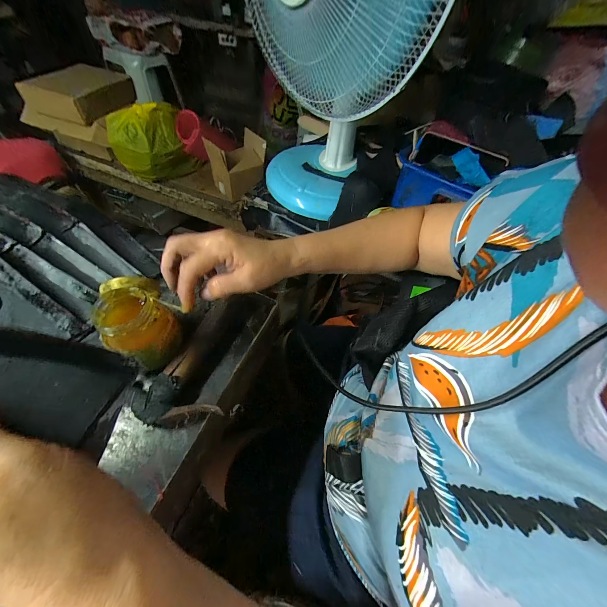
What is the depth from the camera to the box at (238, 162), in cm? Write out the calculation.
Edge pixels: (244, 128), (244, 195)
Actual size parallel to the image plane ≈ 22.7 cm
Size in pixels = 195 - 128 = 67 px
Focal length ≈ 280 px
Distance from the camera = focal length * actual size / size in pixels = 280 * 22.7 / 67 = 94.9 cm
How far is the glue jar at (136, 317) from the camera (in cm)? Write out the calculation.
Edge pixels: (145, 277), (146, 370)
Actual size parallel to the image plane ≈ 9.8 cm
Size in pixels = sqrt((146 - 145)^2 + (370 - 277)^2) = 93 px
Distance from the camera = focal length * actual size / size in pixels = 280 * 9.8 / 93 = 29.5 cm
